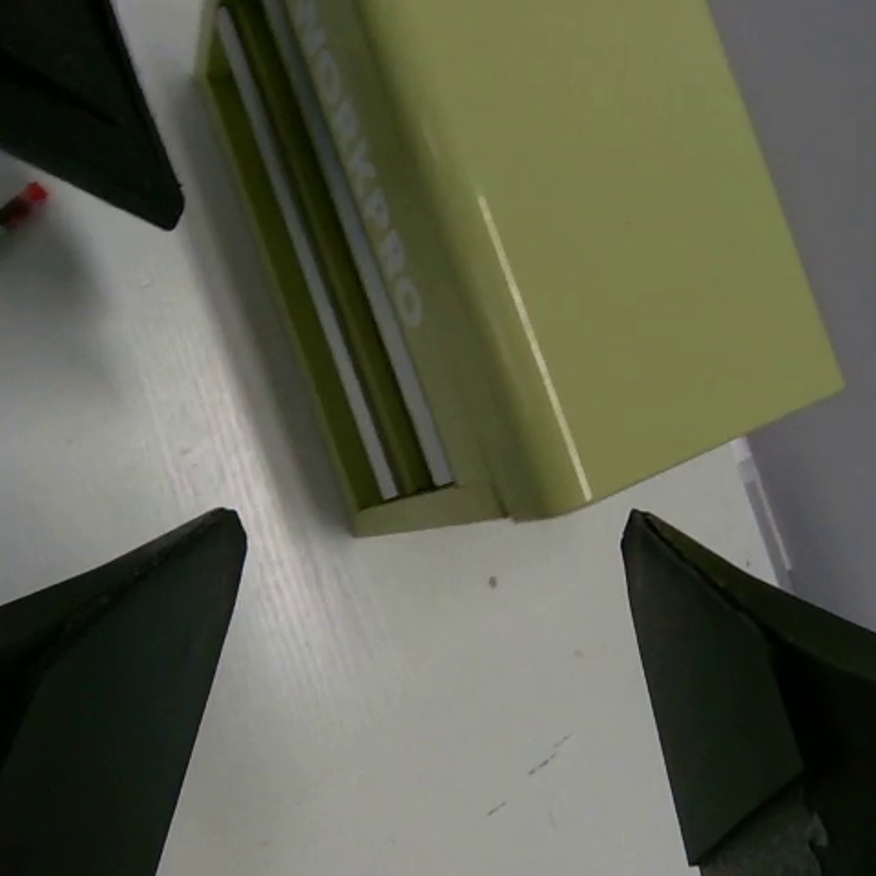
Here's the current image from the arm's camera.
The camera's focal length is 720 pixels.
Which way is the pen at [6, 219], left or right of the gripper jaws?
The answer is left.
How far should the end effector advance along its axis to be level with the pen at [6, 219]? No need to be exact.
Close to 0.22 m.
